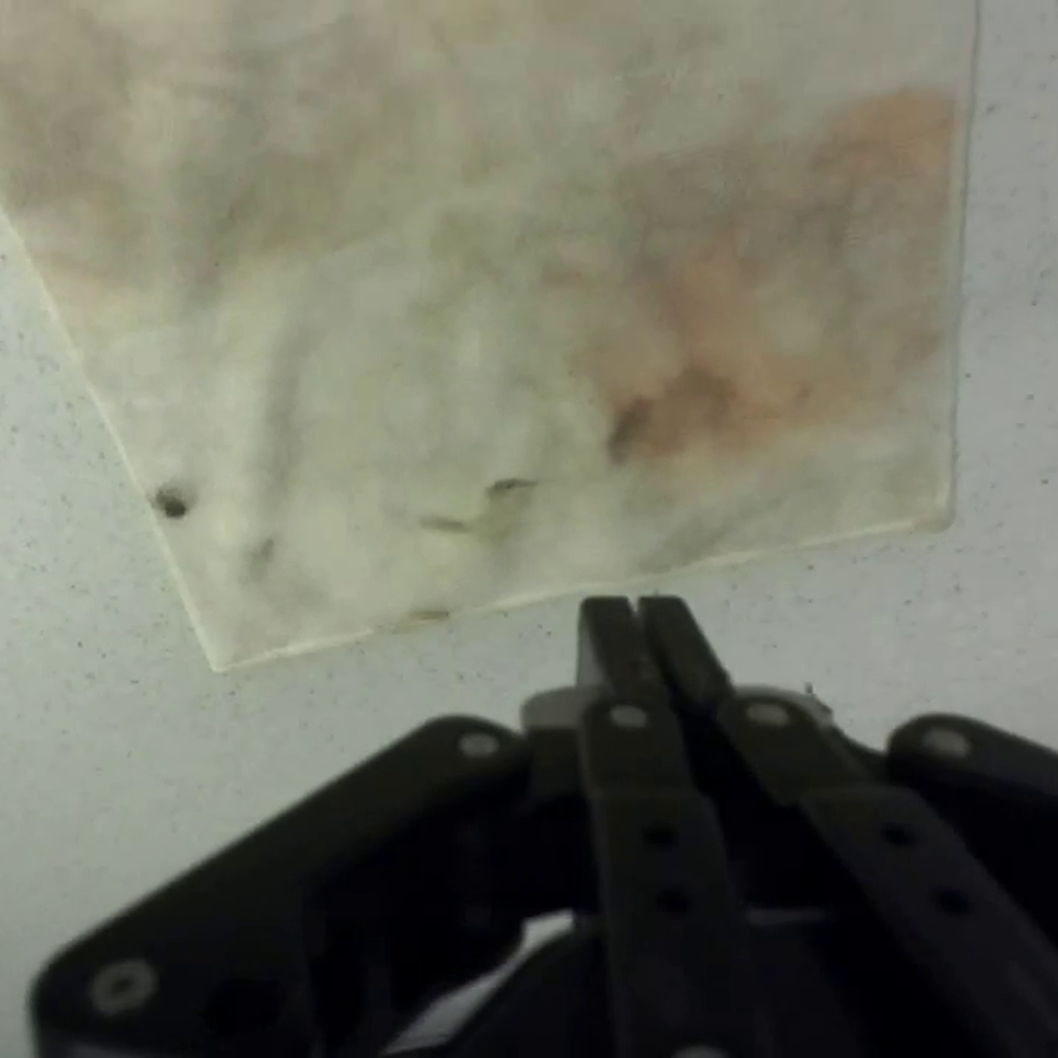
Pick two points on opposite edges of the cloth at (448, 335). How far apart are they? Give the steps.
Actual size ≈ 29.8 cm
Edge pixels: (65, 335), (955, 335)
Size in pixels = 955 - 65 = 890 px
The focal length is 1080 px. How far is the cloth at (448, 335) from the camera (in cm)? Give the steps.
Depth = focal length × actual size / size in pixels = 1080 × 29.8 / 890 = 36.2 cm
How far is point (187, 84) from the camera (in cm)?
31.2
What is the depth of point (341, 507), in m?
0.400
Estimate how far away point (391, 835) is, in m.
0.105
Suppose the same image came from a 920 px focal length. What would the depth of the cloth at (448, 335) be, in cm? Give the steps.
Depth = focal length × actual size / size in pixels = 920 × 29.8 / 890 = 30.8 cm
